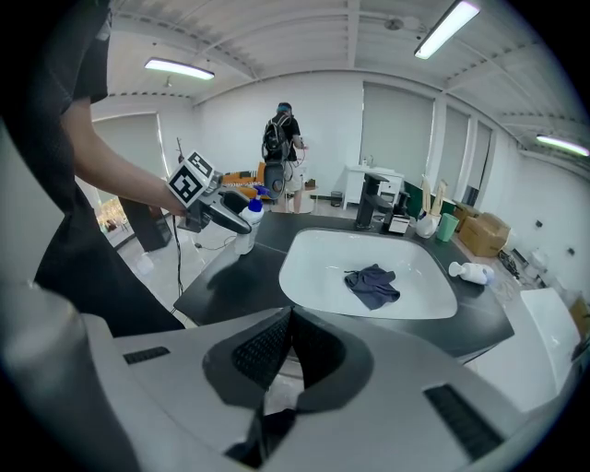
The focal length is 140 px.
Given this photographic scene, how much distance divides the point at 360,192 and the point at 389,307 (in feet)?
8.221

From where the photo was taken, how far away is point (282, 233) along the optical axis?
1.454 ft

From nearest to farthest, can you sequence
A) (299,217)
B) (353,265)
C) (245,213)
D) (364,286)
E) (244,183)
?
(245,213) → (364,286) → (353,265) → (299,217) → (244,183)

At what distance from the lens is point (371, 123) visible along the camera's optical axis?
6.724ft

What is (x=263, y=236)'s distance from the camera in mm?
431

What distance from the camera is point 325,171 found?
2.693m

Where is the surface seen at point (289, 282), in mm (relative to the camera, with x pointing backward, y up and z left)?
(-317, -102, 10)

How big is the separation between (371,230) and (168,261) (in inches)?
87.16

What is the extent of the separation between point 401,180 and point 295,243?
107.86 inches

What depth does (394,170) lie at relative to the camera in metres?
2.382

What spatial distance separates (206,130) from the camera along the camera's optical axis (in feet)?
8.849

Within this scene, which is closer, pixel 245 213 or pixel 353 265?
pixel 245 213

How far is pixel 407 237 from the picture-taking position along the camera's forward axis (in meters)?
0.410

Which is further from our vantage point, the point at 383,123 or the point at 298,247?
the point at 383,123

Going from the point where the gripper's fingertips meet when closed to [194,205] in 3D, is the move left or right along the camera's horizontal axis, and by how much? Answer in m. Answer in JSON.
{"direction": "left", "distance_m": 0.178}

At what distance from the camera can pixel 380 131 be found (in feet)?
6.824

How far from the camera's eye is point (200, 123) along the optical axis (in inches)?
102.75

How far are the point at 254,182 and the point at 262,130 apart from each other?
117.3cm

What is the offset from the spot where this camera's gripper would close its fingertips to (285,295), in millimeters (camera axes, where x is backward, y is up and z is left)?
(-147, -55, 10)

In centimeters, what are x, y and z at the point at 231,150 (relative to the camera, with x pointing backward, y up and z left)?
(-290.4, 215.6, 152.2)

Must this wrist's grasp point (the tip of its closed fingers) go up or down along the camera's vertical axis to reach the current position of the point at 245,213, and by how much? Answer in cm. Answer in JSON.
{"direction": "up", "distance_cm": 10.8}

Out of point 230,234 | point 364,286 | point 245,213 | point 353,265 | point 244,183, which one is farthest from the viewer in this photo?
point 244,183

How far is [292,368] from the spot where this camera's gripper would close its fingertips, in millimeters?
208

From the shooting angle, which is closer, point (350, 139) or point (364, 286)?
point (364, 286)

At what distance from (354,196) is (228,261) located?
2.647 metres

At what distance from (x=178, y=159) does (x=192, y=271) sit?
9.484ft

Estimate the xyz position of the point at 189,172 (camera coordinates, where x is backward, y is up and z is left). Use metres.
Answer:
(-0.186, 0.110, 0.174)
